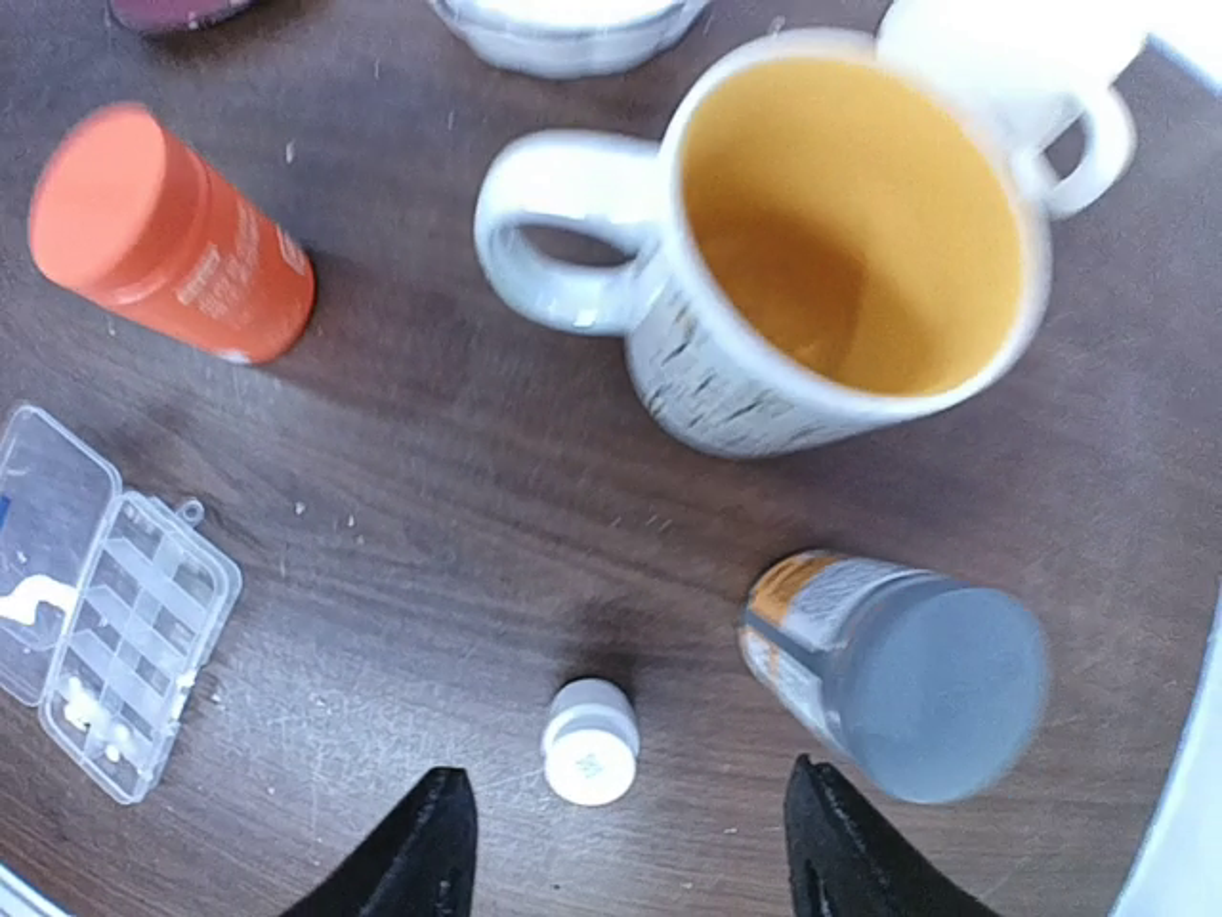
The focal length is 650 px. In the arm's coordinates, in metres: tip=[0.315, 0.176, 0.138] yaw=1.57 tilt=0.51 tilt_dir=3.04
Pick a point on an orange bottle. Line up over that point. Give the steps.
Orange bottle: pixel (138, 228)
Going straight down, the gripper lands at: (609, 639)
Offset right in the image ≈ -0.118 m
Offset up in the image ≈ 0.115 m
Image right, in the arm's axes = (cos(yaw), sin(yaw)) = (cos(1.57), sin(1.57)) = (0.001, 1.000)
Image up, in the arm's axes = (-sin(yaw), cos(yaw)) = (-1.000, 0.001)
Move = offset right * image right + offset up * image up = -0.118 * (0.001, 1.000) + 0.115 * (-1.000, 0.001) = (-0.115, -0.118) m
New position = tip + move = (0.315, 0.176) + (-0.115, -0.118) = (0.200, 0.058) m
Distance to move = sqrt((-0.115)^2 + (-0.118)^2) = 0.165 m
Lined up before moving (within 0.02 m)? 0.165 >= 0.02, so no
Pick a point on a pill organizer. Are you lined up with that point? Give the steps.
Pill organizer: pixel (117, 597)
Going straight down, the gripper lands at: (609, 639)
Offset right in the image ≈ -0.203 m
Offset up in the image ≈ 0.010 m
Image right, in the arm's axes = (cos(yaw), sin(yaw)) = (cos(1.57), sin(1.57)) = (0.001, 1.000)
Image up, in the arm's axes = (-sin(yaw), cos(yaw)) = (-1.000, 0.001)
Move = offset right * image right + offset up * image up = -0.203 * (0.001, 1.000) + 0.010 * (-1.000, 0.001) = (-0.010, -0.203) m
New position = tip + move = (0.315, 0.176) + (-0.010, -0.203) = (0.305, -0.027) m
Distance to move = sqrt((-0.010)^2 + (-0.203)^2) = 0.203 m
Lined up (within 0.02 m)? 0.203 >= 0.02, so no
